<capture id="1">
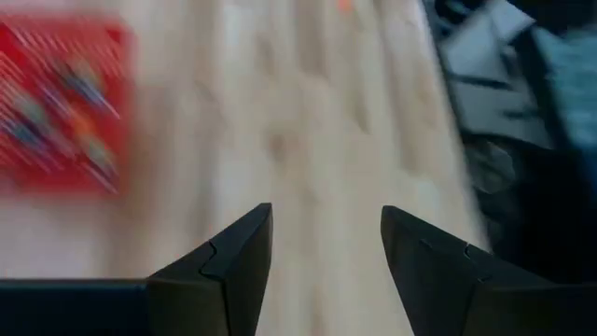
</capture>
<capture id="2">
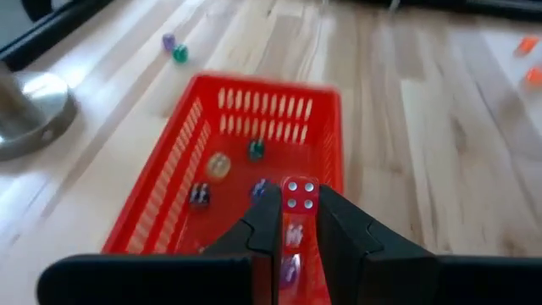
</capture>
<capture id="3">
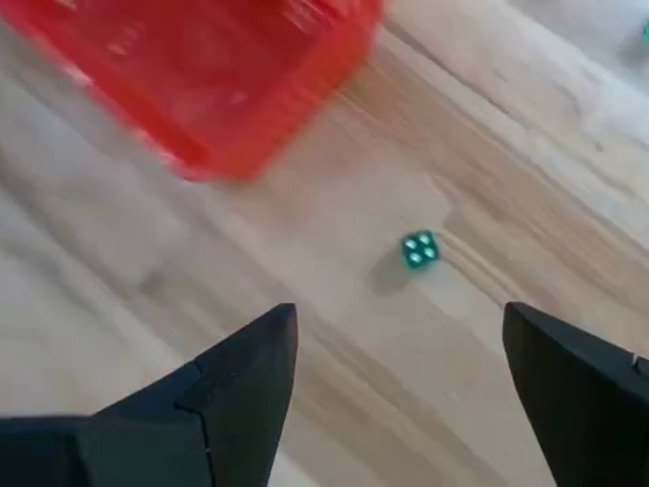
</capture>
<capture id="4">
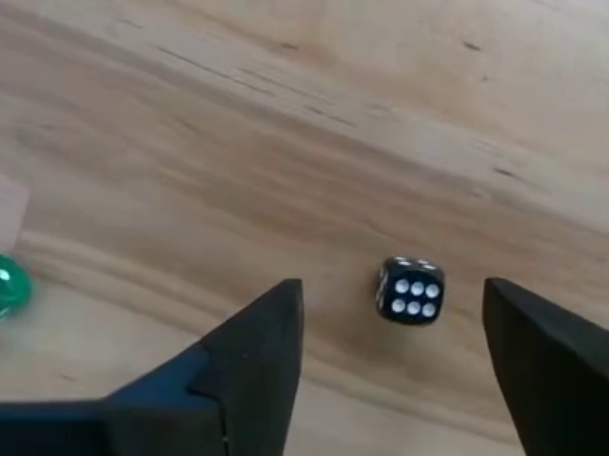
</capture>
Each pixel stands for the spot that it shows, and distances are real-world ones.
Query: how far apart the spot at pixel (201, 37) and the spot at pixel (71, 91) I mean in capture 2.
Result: 16.4 cm.
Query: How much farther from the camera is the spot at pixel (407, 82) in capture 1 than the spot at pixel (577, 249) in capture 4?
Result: 30.0 cm.
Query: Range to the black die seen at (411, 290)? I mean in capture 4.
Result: 11.0 cm.
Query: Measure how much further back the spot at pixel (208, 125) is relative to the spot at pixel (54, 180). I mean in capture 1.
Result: 6.0 cm.
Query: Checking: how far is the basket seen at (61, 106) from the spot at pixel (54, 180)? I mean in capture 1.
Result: 6.9 cm.
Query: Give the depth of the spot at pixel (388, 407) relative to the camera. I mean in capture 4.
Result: 12.4 cm.
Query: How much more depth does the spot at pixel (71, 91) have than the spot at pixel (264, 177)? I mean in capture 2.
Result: 5.7 cm.
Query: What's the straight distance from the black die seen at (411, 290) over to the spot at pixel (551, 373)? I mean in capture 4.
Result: 4.1 cm.
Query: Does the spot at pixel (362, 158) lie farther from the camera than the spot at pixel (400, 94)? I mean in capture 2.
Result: No.
